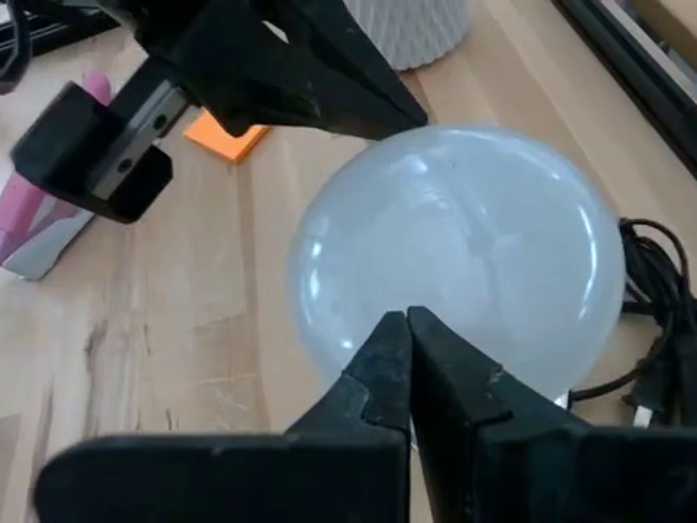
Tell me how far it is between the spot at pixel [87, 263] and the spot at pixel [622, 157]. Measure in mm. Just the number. 422
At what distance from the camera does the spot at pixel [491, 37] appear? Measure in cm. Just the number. 41.6
